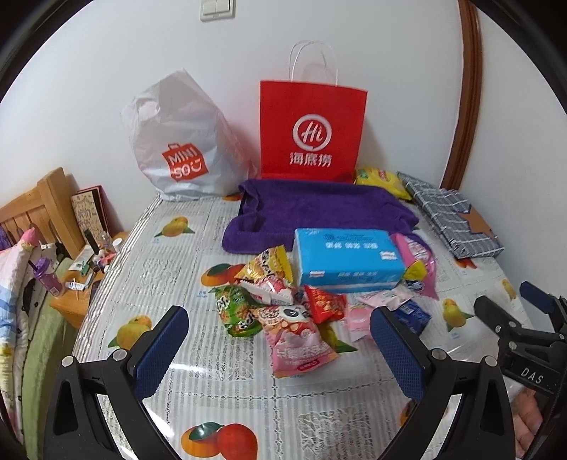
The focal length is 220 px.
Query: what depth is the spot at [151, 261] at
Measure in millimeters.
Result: 337
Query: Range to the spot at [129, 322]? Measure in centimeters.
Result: 24.3
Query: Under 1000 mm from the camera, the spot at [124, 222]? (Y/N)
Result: Y.
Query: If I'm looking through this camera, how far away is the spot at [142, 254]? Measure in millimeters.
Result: 348
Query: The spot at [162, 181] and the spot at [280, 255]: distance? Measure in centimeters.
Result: 35.3
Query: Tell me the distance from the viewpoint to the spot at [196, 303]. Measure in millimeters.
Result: 282
